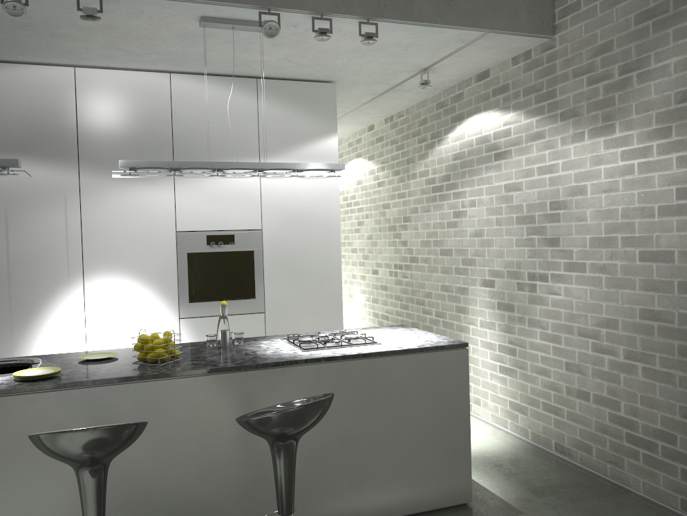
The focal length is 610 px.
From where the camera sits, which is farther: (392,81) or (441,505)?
(392,81)

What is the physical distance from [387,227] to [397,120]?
1222mm

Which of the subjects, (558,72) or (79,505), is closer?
(79,505)

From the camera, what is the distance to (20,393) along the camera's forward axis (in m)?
2.84

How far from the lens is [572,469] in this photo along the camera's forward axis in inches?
166

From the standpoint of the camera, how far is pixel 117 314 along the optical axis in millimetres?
4764

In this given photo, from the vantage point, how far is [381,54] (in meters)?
4.61

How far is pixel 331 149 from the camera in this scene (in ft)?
17.5

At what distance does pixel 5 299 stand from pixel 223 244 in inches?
64.9

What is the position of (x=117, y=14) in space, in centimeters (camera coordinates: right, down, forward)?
(-135, -145, 364)

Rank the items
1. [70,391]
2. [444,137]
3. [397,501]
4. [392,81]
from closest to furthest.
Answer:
[70,391]
[397,501]
[392,81]
[444,137]

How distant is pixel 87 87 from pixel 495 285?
3590 mm

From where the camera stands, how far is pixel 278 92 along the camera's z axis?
17.0 ft

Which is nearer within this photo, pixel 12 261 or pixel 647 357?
pixel 647 357

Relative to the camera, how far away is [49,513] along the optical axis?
9.48 ft

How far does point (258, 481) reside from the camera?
10.6 feet

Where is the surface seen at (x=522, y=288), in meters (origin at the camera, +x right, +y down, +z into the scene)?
(1.39, 0.23, 4.77)

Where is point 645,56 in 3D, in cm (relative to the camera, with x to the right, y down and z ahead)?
(177, -118, 359)

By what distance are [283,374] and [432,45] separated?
263 cm

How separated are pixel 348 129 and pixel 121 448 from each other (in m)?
5.86

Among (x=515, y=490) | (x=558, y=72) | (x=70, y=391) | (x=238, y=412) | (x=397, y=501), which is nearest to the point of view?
(x=70, y=391)

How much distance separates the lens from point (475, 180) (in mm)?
5331

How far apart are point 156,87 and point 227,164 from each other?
150 cm
